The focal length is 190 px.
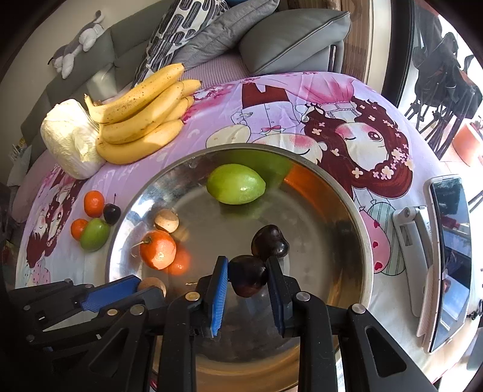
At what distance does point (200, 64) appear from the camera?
1.386 feet

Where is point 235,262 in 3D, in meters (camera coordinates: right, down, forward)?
(-0.006, 0.032, 0.116)

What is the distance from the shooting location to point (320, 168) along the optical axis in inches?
5.92

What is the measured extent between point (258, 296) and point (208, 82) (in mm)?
480

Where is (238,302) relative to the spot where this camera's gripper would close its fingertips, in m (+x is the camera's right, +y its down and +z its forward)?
(-0.007, 0.038, 0.012)

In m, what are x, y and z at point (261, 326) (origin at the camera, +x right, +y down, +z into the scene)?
(0.013, 0.091, 0.129)

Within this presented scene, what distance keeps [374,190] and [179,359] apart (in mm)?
207

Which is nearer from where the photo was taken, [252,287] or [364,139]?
[252,287]

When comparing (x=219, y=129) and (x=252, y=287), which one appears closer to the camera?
(x=252, y=287)

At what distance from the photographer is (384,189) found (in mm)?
157

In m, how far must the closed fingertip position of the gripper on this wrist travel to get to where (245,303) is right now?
0.04

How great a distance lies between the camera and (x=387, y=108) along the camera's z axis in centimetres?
21.8

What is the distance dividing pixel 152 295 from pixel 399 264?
0.21 m

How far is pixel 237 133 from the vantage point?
0.749 feet

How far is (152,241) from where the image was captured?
14.7cm

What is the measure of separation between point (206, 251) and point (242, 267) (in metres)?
0.07

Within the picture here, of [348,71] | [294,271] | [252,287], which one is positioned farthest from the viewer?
[348,71]

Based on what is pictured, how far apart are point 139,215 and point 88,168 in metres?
0.21

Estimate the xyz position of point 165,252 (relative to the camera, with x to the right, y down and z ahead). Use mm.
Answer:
(-69, 35, 149)

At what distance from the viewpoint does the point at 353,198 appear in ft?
0.52

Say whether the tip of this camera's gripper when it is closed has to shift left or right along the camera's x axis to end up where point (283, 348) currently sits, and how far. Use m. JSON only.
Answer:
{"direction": "right", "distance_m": 0.029}

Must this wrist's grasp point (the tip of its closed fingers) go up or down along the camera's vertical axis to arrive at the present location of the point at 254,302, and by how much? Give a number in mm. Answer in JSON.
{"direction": "down", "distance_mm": 37}

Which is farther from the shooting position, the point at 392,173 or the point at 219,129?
the point at 219,129

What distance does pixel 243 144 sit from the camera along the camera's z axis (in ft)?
0.59

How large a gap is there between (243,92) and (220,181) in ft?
0.80

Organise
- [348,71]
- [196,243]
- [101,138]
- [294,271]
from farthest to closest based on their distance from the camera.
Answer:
[348,71] > [101,138] > [196,243] > [294,271]

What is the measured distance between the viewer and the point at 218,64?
16.01 inches
